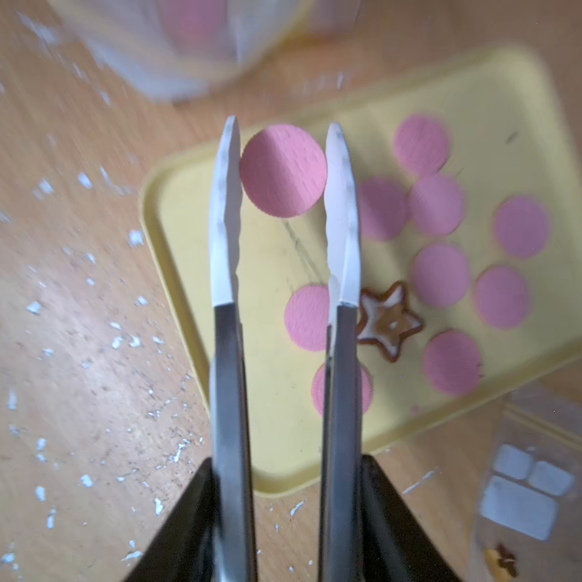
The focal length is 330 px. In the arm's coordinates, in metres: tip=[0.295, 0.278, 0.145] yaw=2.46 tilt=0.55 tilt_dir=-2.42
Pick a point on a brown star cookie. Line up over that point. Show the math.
Brown star cookie: pixel (389, 320)
Where the gripper would land: (262, 383)
Gap right in the image ~ 0.084 m
Gap up in the image ~ 0.041 m
Image right, in the arm's axes = (cos(yaw), sin(yaw)) = (cos(2.46), sin(2.46)) = (-0.777, 0.630)
Image up, in the arm's axes = (-sin(yaw), cos(yaw)) = (-0.630, -0.777)
Move = gap right * image right + gap up * image up = 0.084 * (-0.777, 0.630) + 0.041 * (-0.630, -0.777) = (-0.091, 0.021) m
New position = tip + move = (0.295, 0.278) + (-0.091, 0.021) = (0.204, 0.299) m
Length of the move = sqrt((-0.091)**2 + 0.021**2) = 0.093 m
Lined up to begin with (within 0.02 m)? 0.093 >= 0.02, so no
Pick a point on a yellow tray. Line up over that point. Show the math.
Yellow tray: pixel (555, 126)
Where the gripper would land: (262, 383)
Gap right in the image ~ 0.221 m
Gap up in the image ~ 0.179 m
Image right, in the arm's axes = (cos(yaw), sin(yaw)) = (cos(2.46), sin(2.46)) = (-0.777, 0.630)
Image up, in the arm's axes = (-sin(yaw), cos(yaw)) = (-0.630, -0.777)
Move = gap right * image right + gap up * image up = 0.221 * (-0.777, 0.630) + 0.179 * (-0.630, -0.777) = (-0.284, 0.000) m
New position = tip + move = (0.295, 0.278) + (-0.284, 0.000) = (0.011, 0.278) m
Length of the move = sqrt((-0.284)**2 + 0.000**2) = 0.284 m
Lined up to begin with (within 0.02 m)? 0.284 >= 0.02, so no
